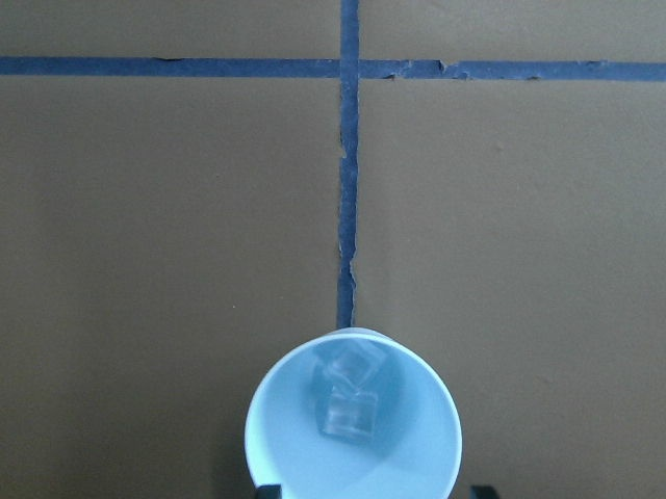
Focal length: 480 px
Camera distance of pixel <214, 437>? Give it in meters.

I'd say 0.254m.

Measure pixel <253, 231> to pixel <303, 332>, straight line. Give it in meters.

About 0.060m, straight-line.

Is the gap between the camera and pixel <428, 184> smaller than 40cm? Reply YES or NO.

YES

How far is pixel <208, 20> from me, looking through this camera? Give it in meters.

It's roughly 0.253m from the lens.

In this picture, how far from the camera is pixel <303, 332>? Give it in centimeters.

About 25.4cm.

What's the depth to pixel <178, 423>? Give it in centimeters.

Its depth is about 25.4cm.

